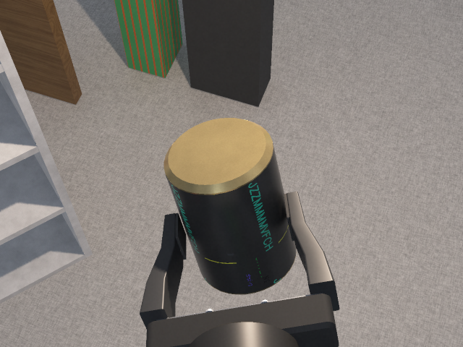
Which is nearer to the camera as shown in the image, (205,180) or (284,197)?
(205,180)

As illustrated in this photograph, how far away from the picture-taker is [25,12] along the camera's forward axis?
5.701 ft

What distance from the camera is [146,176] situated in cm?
190.7

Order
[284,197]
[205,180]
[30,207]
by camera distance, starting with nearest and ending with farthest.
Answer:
[205,180] < [284,197] < [30,207]

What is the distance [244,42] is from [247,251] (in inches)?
52.22

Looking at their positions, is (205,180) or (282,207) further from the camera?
(282,207)

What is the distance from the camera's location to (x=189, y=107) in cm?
201.0

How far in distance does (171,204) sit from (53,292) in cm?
34.1

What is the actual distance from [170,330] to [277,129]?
1533mm

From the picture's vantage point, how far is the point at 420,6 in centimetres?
217.2

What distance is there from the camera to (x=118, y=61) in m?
2.09

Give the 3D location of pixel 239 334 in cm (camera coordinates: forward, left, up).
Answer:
(42.3, -0.4, -8.8)

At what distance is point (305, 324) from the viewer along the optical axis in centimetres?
44.3

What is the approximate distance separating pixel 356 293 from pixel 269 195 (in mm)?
1292

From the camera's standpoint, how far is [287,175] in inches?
74.94

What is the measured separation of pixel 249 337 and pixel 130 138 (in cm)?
157.6

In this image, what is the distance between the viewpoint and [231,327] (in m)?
0.43

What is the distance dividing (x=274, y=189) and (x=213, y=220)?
0.151 feet

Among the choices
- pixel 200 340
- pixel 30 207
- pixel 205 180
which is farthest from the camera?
pixel 30 207

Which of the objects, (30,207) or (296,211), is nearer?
(296,211)

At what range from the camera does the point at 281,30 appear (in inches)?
84.03

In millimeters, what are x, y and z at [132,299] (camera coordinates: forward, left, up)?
(1747, 225, -285)

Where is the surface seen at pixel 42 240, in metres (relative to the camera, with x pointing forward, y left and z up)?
(1.805, 0.441, -0.156)
